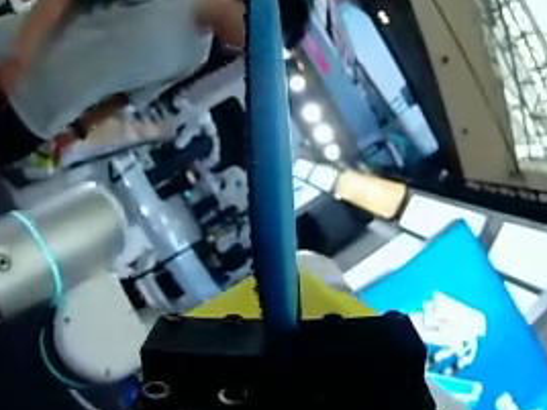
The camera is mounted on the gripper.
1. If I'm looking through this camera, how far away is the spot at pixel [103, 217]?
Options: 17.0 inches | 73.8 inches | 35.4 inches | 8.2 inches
17.0 inches
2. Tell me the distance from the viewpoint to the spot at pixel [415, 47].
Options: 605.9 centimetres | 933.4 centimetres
605.9 centimetres
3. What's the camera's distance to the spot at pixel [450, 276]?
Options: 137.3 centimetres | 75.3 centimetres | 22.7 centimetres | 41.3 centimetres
137.3 centimetres
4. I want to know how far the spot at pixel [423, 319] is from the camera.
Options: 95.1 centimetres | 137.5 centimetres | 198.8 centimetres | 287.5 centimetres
137.5 centimetres
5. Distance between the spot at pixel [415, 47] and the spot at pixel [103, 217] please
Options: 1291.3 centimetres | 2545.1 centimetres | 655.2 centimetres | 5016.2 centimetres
655.2 centimetres
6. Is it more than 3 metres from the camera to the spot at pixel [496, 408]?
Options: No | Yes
No
